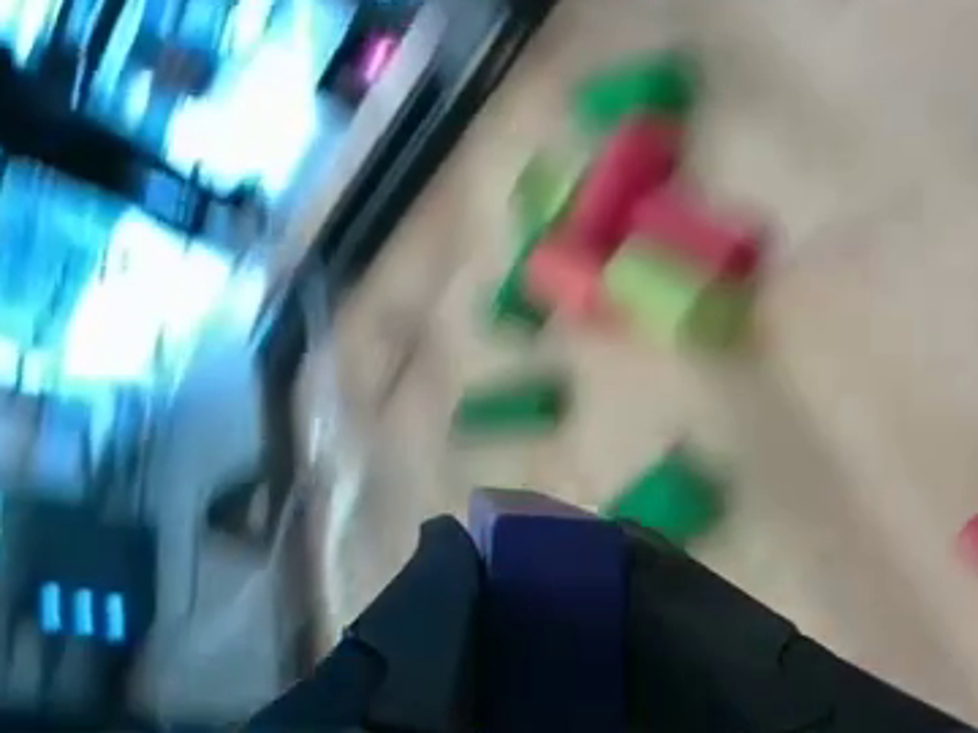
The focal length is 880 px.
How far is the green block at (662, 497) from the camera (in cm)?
33.9
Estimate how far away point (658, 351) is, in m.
0.40
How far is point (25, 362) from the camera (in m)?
3.48
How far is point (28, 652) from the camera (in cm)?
317.9
